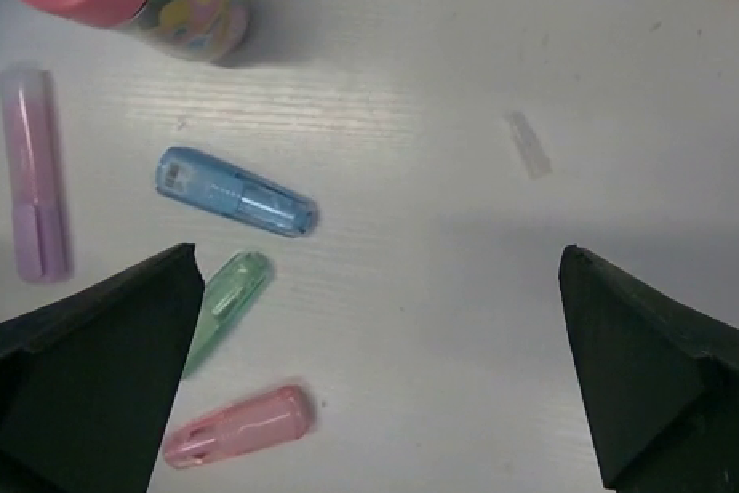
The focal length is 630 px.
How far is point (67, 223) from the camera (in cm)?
34.7
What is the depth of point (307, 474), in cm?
33.2
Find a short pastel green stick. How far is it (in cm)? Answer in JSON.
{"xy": [237, 284], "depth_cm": 32.5}
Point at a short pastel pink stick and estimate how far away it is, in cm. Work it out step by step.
Position in the image: (277, 416)
Opposite edges: (229, 407), (245, 454)
Apparent span = √((245 − 229)² + (454 − 407)²) = 50 px
Real span ≈ 2.6 cm
Distance = focal length × real span ÷ apparent span = 630 × 2.6 ÷ 50 = 32.8 cm
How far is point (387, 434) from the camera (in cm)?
32.4
